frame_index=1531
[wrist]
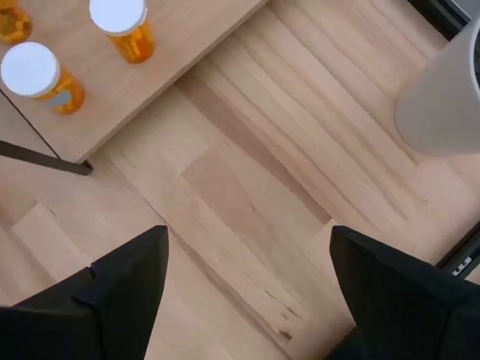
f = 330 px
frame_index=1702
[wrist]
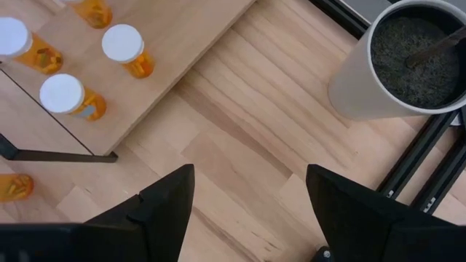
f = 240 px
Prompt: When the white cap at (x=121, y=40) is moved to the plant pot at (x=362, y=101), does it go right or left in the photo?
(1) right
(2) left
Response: 1

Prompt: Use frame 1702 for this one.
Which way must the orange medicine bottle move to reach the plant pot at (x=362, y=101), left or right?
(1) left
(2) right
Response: 2

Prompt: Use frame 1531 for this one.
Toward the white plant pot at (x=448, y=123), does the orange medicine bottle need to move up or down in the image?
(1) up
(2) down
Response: 2

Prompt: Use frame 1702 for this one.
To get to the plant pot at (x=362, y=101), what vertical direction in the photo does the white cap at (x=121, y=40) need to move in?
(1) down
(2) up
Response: 1

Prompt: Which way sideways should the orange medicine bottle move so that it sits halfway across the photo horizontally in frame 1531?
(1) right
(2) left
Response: 1

